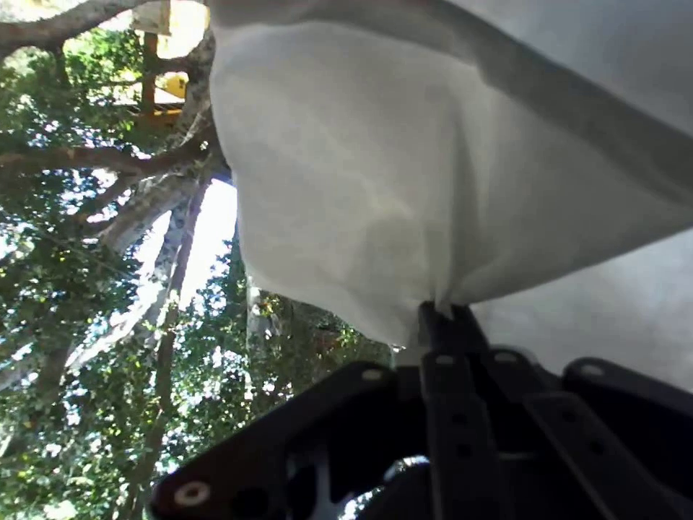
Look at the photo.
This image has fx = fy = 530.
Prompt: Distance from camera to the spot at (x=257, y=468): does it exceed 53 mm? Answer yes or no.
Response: yes

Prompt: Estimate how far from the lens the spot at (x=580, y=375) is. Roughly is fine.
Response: 118 mm

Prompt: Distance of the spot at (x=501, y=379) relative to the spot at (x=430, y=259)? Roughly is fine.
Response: 59 mm

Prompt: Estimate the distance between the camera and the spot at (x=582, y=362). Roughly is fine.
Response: 123 mm

